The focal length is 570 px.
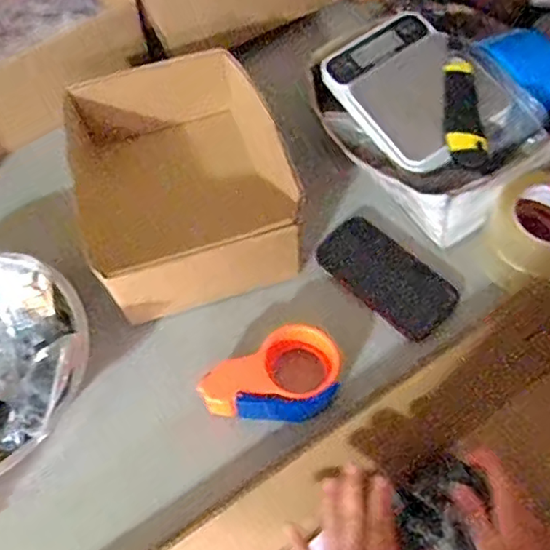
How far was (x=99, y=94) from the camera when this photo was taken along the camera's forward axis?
0.750 metres

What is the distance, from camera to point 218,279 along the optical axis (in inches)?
25.81

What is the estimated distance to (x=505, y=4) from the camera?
95.5cm

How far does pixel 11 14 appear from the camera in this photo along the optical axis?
0.837 metres

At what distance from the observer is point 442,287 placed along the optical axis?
63.7 centimetres

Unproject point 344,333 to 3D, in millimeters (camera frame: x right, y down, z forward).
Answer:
(80, 68, 658)

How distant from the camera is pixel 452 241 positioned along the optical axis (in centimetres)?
65.8

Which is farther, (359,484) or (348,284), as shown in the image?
(348,284)

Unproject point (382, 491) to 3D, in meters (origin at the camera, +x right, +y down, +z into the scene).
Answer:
(0.091, 0.183, 0.483)

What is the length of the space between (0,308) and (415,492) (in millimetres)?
476

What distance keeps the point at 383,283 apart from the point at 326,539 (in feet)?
0.922

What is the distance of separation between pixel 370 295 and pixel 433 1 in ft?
1.646

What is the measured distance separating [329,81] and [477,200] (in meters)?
0.250

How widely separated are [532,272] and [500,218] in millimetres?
69

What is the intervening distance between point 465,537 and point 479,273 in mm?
285

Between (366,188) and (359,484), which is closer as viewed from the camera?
(359,484)

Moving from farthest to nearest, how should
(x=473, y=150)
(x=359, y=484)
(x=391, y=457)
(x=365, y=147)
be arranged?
(x=365, y=147) > (x=473, y=150) > (x=391, y=457) > (x=359, y=484)

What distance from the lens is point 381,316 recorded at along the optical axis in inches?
25.38

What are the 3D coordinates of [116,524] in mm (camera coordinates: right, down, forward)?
(-169, 267, 611)

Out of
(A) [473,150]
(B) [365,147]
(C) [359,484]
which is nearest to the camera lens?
(C) [359,484]

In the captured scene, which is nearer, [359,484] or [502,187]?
[359,484]

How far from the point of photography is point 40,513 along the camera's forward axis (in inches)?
23.29

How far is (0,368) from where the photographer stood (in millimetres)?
599
